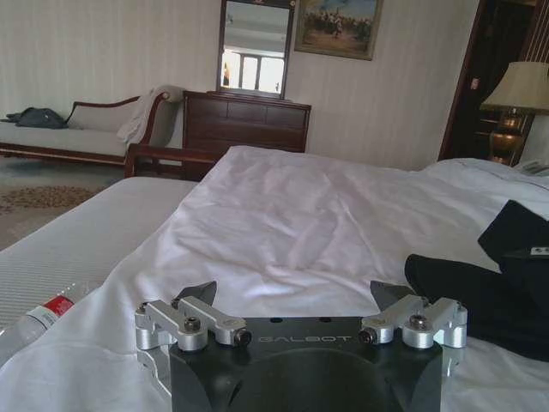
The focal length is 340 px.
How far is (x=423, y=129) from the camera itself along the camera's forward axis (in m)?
3.667

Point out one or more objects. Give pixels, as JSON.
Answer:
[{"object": "shirt", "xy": [479, 287]}]

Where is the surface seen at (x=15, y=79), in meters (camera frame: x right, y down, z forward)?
(-2.574, -1.299, 3.327)

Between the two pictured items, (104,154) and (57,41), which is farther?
(57,41)

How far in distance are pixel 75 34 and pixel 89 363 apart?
389.5cm

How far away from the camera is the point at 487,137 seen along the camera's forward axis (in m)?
3.491

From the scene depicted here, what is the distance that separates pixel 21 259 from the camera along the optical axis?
31.28 inches

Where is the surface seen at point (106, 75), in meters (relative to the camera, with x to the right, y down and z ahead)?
(-1.695, -1.349, 3.368)

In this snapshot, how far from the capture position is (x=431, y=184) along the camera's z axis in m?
1.307

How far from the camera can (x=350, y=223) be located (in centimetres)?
76.1

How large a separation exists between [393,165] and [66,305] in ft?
12.119

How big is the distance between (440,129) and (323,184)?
3185 mm

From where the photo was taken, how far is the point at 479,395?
33.9 cm

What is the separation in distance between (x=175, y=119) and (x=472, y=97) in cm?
299.5

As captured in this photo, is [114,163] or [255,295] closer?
[255,295]

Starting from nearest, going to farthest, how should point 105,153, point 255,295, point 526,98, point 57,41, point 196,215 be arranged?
point 255,295 → point 196,215 → point 526,98 → point 105,153 → point 57,41

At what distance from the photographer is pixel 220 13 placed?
3213 millimetres

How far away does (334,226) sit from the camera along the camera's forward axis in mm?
740
